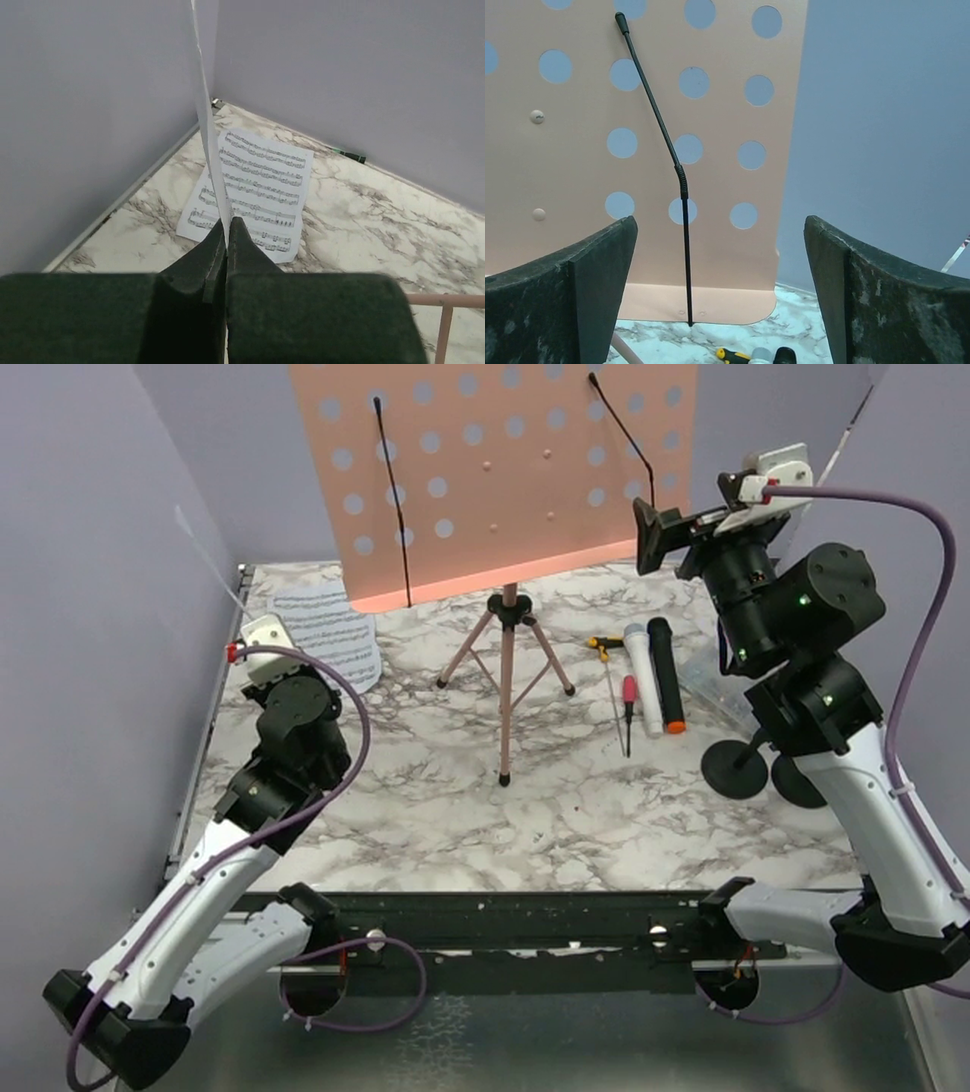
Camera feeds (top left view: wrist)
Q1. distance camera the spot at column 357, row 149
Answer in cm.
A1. 67.8

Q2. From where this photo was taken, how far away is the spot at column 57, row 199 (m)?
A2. 0.425

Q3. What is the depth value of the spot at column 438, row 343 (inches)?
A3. 14.5

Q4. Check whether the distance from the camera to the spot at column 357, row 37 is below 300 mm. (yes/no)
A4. No

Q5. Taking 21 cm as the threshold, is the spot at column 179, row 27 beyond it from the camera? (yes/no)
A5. Yes

